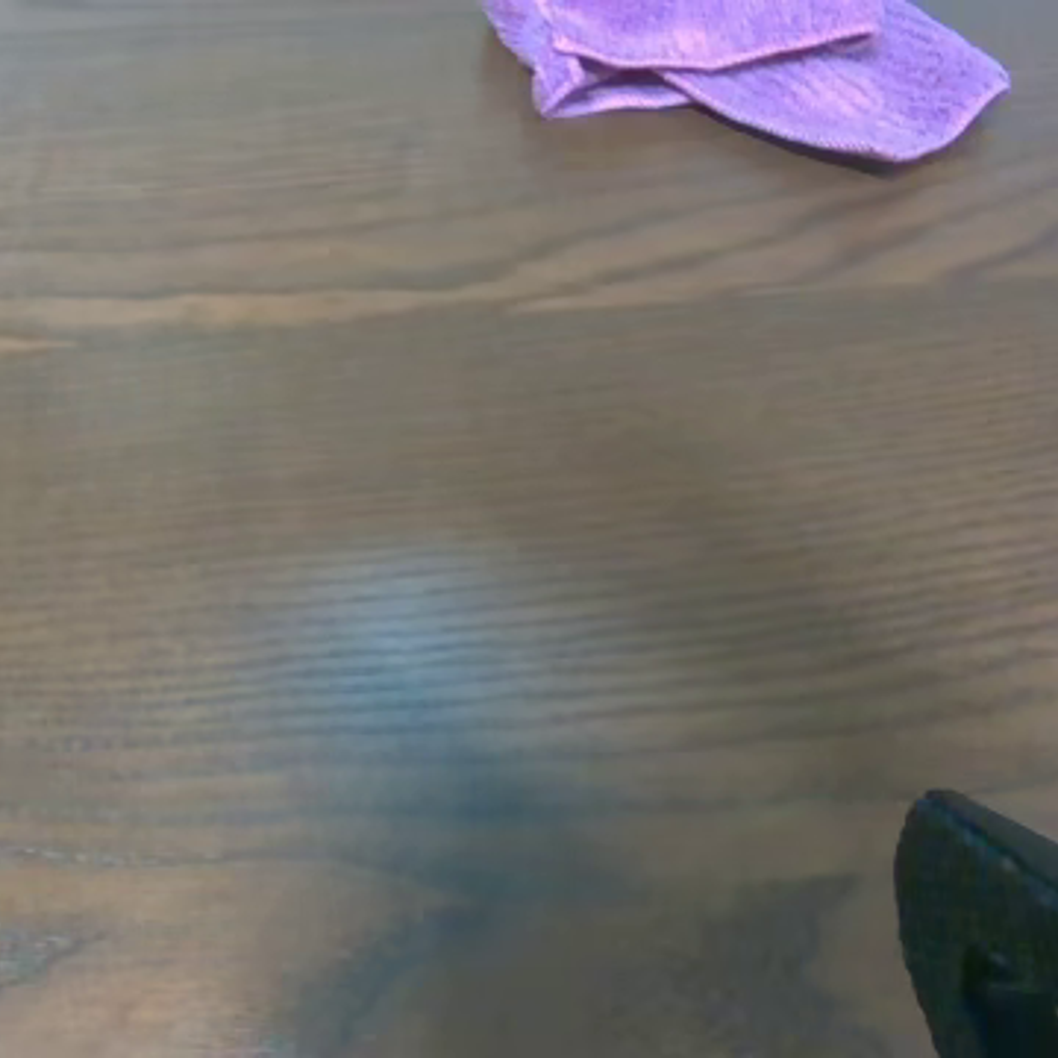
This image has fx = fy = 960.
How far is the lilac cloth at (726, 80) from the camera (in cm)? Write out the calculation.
Real size ≈ 17.5 cm
Endpoints: (533, 80), (1006, 80)
Size in pixels = 1006 - 533 = 473 px
Distance = focal length * real size / size in pixels = 960 * 17.5 / 473 = 35.5 cm
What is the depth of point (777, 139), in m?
0.355
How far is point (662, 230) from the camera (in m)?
0.325
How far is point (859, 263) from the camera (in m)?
0.312
